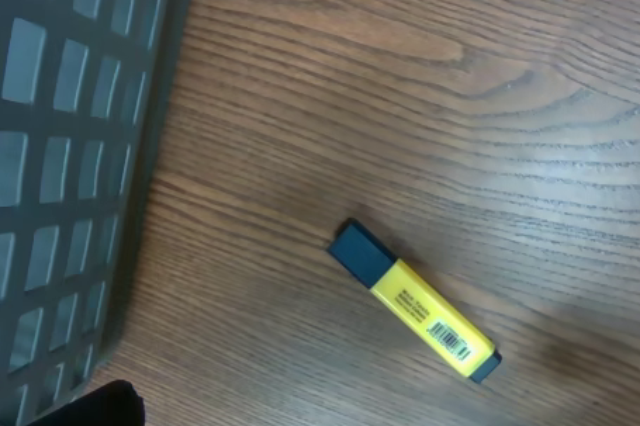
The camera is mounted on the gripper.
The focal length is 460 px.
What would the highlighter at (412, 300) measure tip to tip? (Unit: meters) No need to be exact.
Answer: I'd say 0.12 m.
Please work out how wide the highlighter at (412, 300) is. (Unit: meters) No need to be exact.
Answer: Just about 0.02 m.
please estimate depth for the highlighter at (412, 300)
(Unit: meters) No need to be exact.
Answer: 0.25 m.
